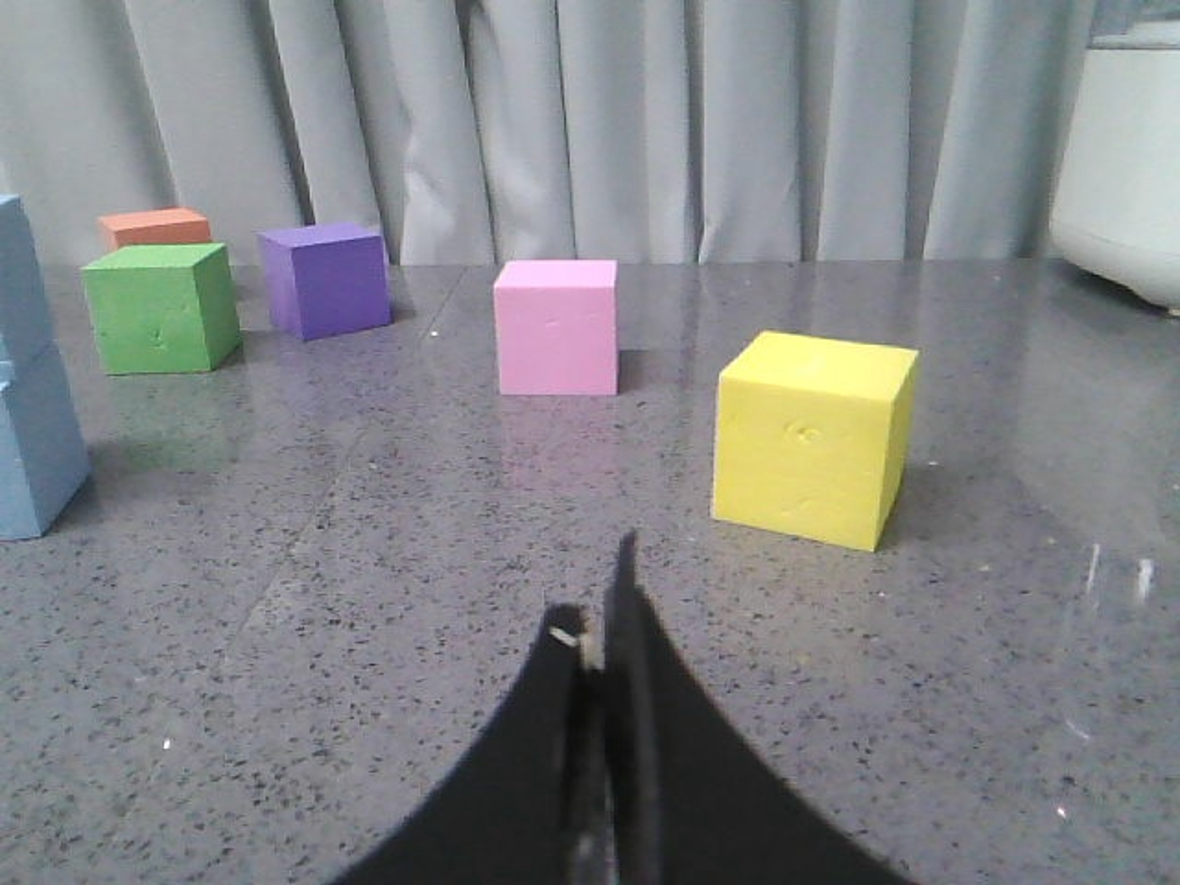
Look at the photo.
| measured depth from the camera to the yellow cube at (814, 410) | 32 centimeters |
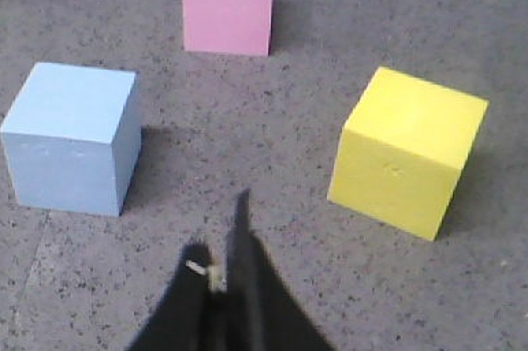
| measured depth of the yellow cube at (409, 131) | 35 centimeters |
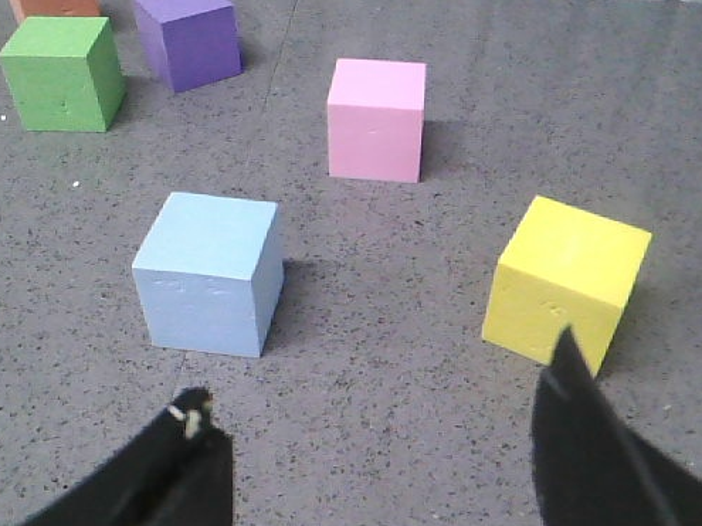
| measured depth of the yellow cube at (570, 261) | 34 centimeters |
